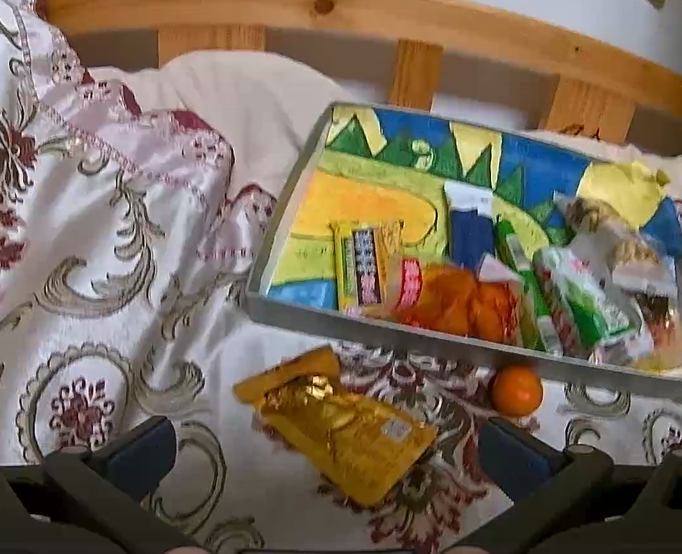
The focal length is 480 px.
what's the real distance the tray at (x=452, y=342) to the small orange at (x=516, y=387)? 51mm.
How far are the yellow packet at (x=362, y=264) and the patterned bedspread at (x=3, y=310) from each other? 250mm.
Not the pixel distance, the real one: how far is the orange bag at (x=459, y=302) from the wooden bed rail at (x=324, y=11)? 336mm.
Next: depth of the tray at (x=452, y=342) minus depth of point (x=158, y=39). -155mm.
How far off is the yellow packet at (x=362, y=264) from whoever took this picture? 349mm.
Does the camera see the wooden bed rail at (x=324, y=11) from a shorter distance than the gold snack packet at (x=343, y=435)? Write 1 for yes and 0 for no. 0
